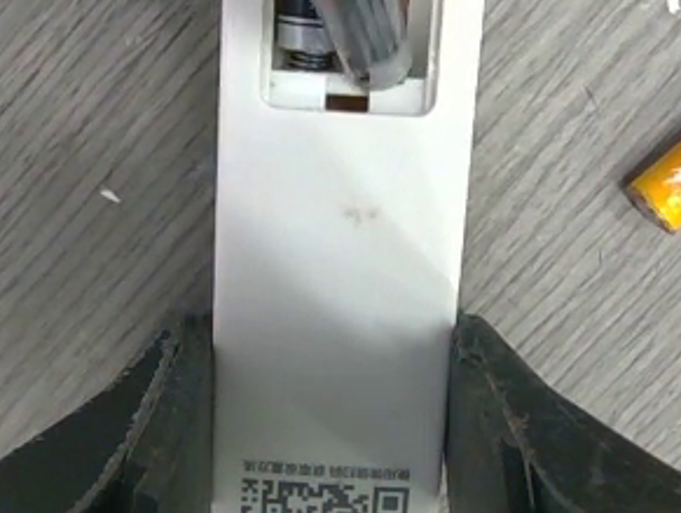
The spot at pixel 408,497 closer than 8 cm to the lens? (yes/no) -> No.
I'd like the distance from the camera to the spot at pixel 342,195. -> The photo places the spot at pixel 342,195 at a depth of 12.6 cm.
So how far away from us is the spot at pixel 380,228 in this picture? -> The spot at pixel 380,228 is at a depth of 12.7 cm.
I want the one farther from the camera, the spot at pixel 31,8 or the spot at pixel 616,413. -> As for the spot at pixel 31,8 and the spot at pixel 616,413, the farther away is the spot at pixel 616,413.
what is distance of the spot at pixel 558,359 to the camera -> The estimated depth of the spot at pixel 558,359 from the camera is 15.8 cm.
